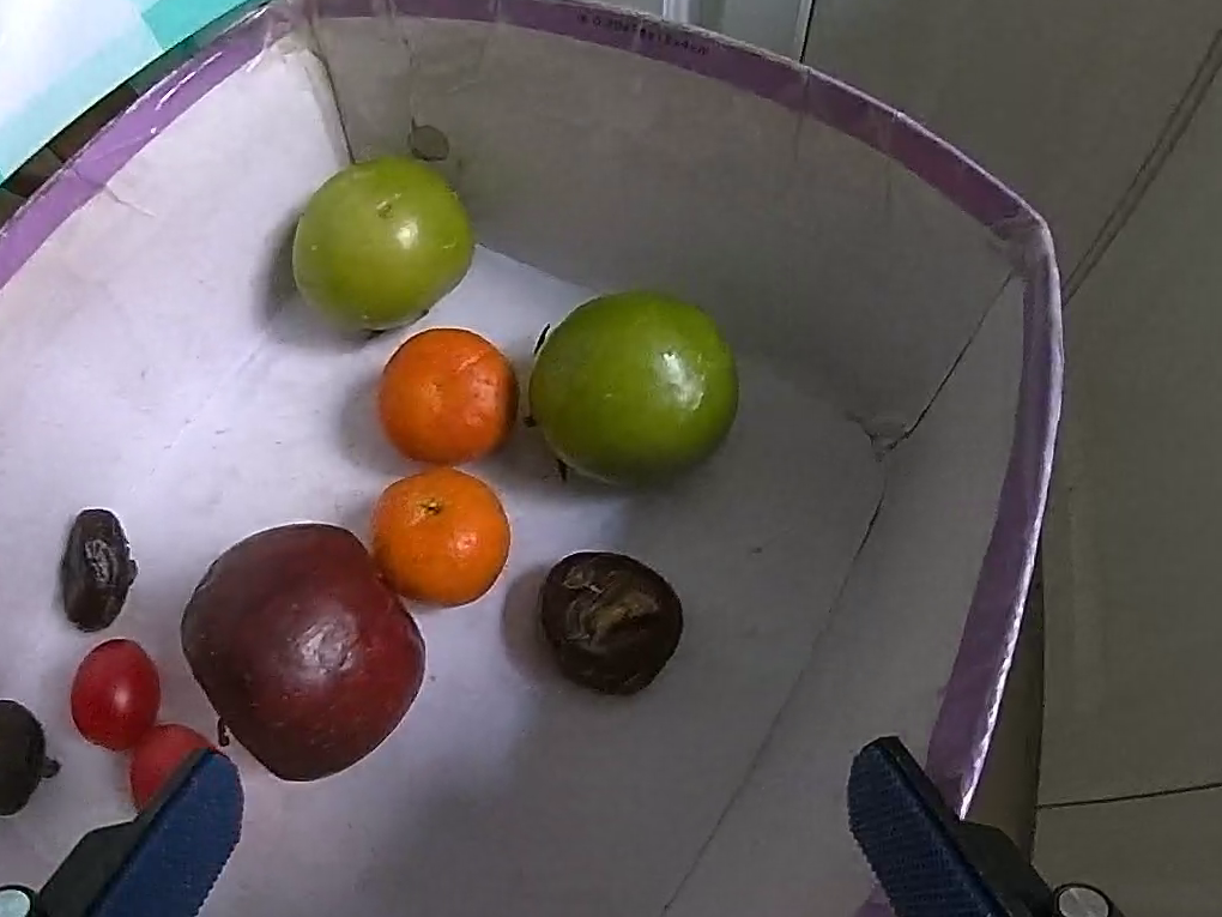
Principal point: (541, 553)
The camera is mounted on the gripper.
In mm, what is the displacement from the camera's optical center to the dark red apple? Use the axes x right, y down, z forward.
(-58, 27, 172)
